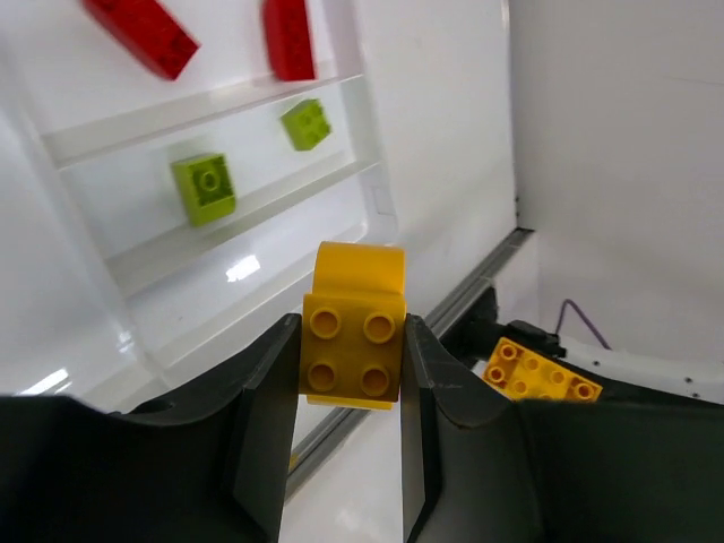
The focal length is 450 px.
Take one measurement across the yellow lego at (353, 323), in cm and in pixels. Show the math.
Actual size ≈ 5.6 cm
Opposite edges: (347, 406), (359, 244)
Size in the image = √((359 − 347)² + (406 − 244)²) = 162 px
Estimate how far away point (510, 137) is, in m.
0.72
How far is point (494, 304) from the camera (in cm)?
75.9
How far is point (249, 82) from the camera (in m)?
0.34
